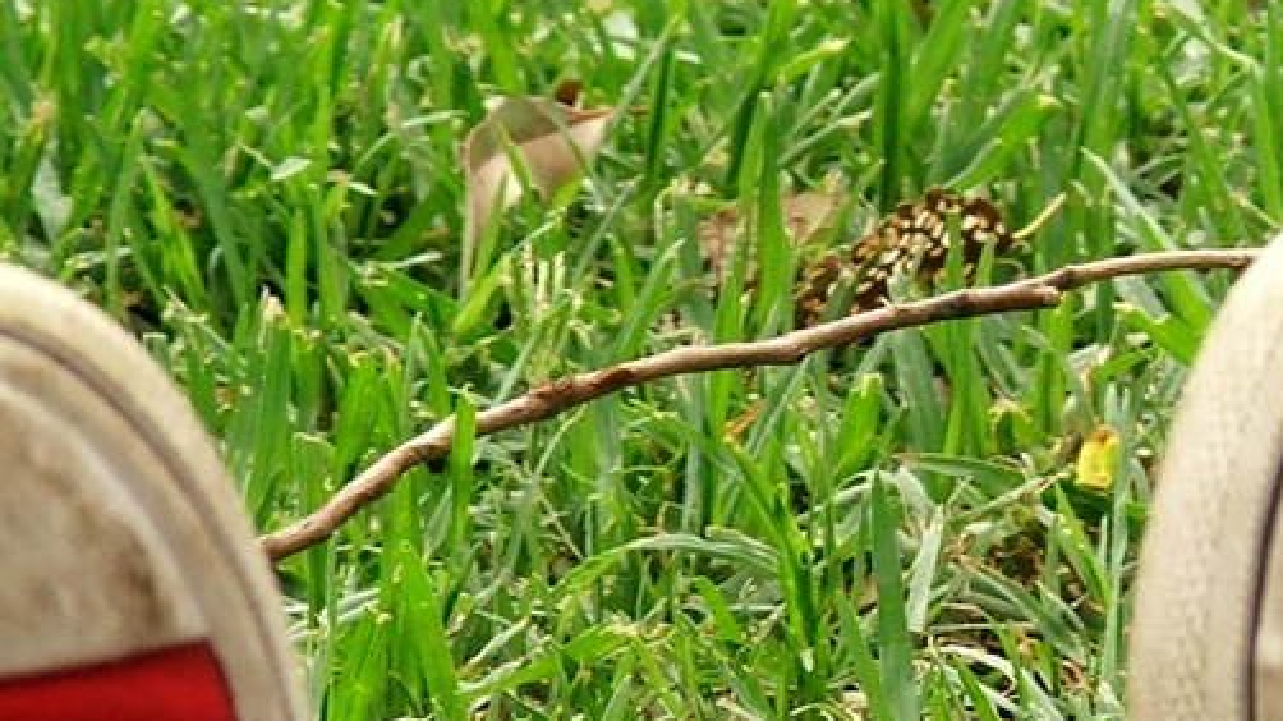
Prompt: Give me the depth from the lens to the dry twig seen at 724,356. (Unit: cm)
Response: about 83.2 cm

